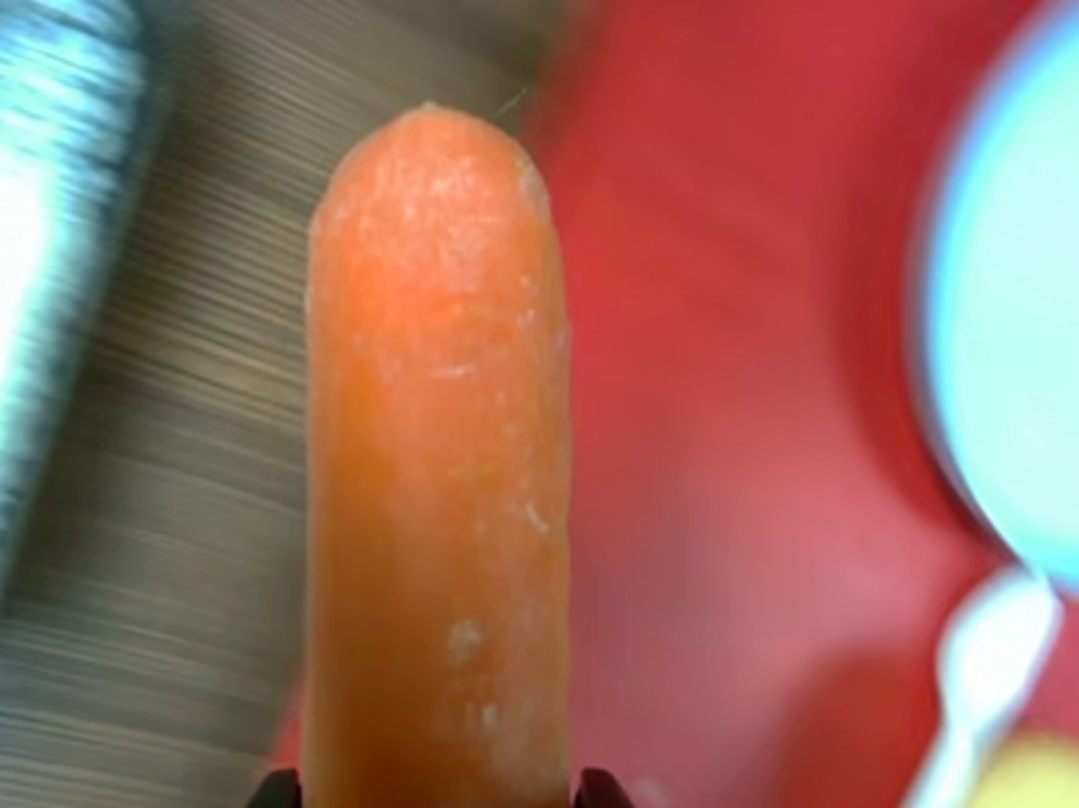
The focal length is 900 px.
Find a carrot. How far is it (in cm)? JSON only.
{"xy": [438, 333], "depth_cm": 7.3}
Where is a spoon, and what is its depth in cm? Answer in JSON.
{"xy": [1005, 621], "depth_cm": 27.9}
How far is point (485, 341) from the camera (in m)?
0.074
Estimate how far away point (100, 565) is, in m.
0.214
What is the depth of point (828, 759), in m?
0.283
